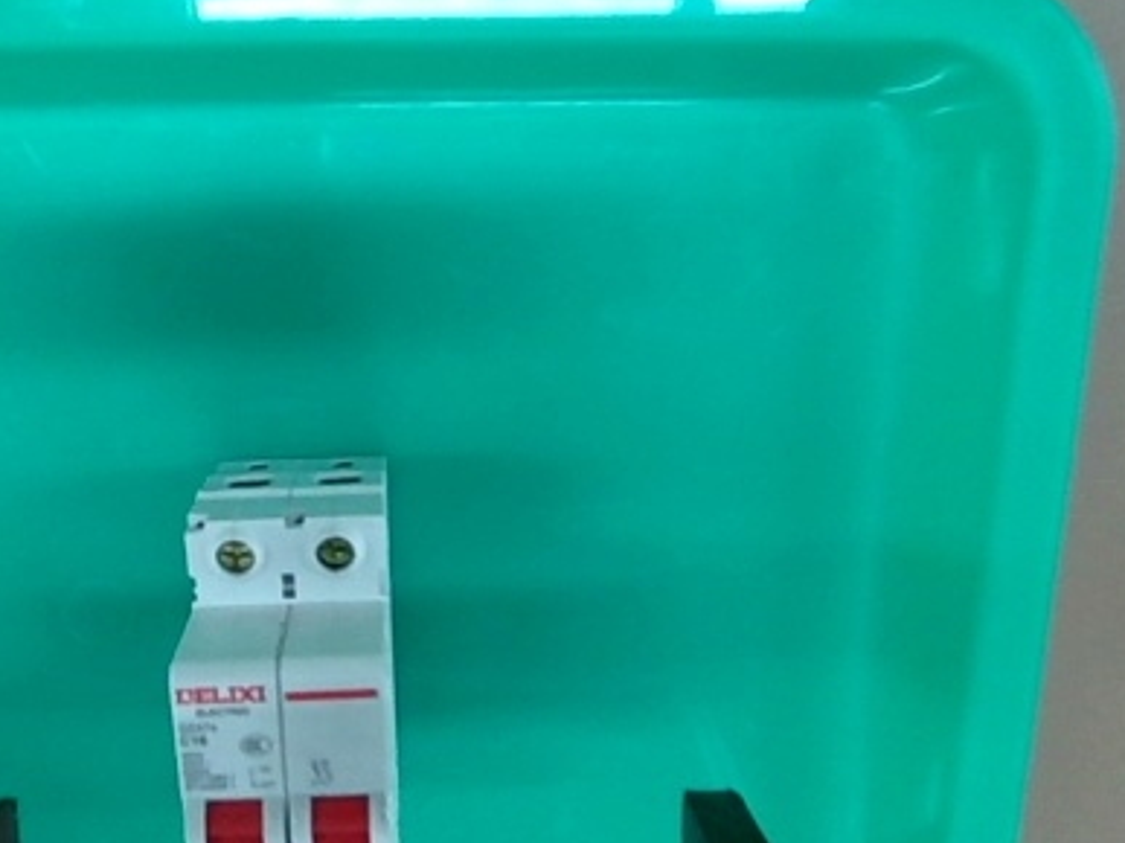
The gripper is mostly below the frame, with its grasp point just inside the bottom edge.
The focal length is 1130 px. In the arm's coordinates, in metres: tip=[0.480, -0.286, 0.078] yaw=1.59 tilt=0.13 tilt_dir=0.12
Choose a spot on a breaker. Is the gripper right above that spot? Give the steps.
Breaker: pixel (292, 661)
Spot straight below the gripper: (356, 737)
Offset right in the image ≈ -0.011 m
Offset up in the image ≈ 0.012 m
Image right, in the arm's axes = (cos(yaw), sin(yaw)) = (cos(1.59), sin(1.59)) = (-0.019, 1.000)
Image up, in the arm's axes = (-sin(yaw), cos(yaw)) = (-1.000, -0.019)
Move = offset right × image right + offset up × image up = -0.011 × (-0.019, 1.000) + 0.012 × (-1.000, -0.019) = (-0.012, -0.011) m
Goal = tip + move = (0.480, -0.286) + (-0.012, -0.011) = (0.468, -0.297) m
Distance to move = √((-0.012)² + (-0.011)²) = 0.016 m
Lined up (within 0.02 m)? 0.016 < 0.02, so yes
